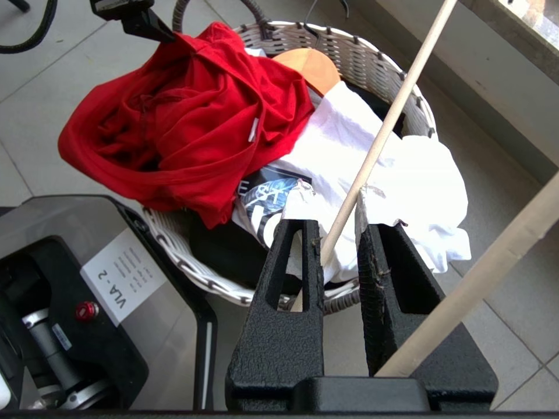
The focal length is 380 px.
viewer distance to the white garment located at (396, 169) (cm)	36.9
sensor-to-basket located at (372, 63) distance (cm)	46.5
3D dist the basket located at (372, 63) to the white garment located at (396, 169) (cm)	17.1
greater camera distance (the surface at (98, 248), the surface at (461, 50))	surface at (461, 50)
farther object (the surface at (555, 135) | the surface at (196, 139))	surface at (555, 135)
